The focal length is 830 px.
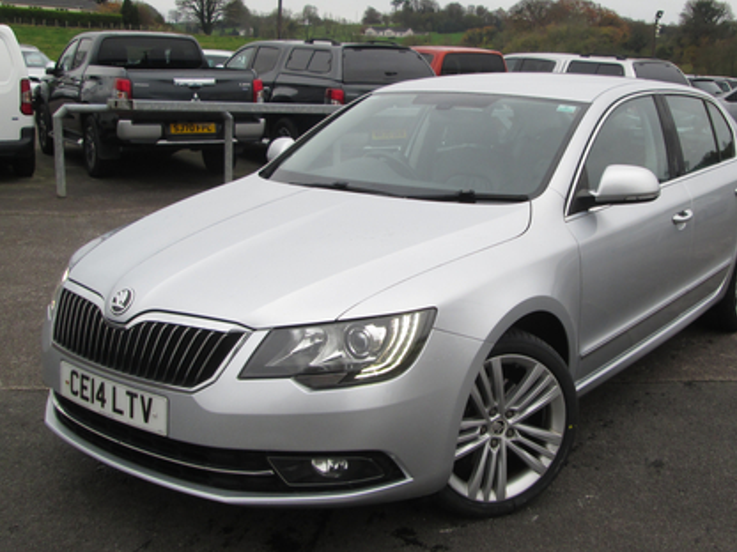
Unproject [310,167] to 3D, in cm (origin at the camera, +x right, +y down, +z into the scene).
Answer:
(-28, -53, 405)

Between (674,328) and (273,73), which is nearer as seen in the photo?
(674,328)

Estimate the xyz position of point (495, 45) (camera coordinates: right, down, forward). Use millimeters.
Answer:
(7149, -13054, 45916)

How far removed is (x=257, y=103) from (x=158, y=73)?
1173 millimetres

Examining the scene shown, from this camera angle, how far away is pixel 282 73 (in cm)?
1212

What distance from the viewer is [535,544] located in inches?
110

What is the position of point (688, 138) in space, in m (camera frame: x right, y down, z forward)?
(1.77, -0.76, 4.46)

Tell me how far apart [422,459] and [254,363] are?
61 centimetres

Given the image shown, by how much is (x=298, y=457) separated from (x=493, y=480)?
0.79 meters

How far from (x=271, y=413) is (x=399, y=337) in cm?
44

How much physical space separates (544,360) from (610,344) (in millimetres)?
715

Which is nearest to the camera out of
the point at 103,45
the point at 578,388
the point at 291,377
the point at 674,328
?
the point at 291,377

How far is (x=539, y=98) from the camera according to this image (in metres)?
3.86

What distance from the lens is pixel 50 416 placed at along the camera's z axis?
3.15 meters

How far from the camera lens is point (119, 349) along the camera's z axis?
2.75m

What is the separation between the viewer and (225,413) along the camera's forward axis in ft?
8.16

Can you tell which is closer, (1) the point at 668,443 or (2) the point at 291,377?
(2) the point at 291,377

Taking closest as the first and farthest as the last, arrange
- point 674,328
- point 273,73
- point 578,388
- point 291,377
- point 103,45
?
point 291,377
point 578,388
point 674,328
point 103,45
point 273,73

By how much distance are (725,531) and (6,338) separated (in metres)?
3.86

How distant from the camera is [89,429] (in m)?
2.91

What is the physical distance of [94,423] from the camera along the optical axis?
9.50 feet

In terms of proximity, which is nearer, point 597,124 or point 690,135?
point 597,124

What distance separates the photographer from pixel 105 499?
3.09 metres
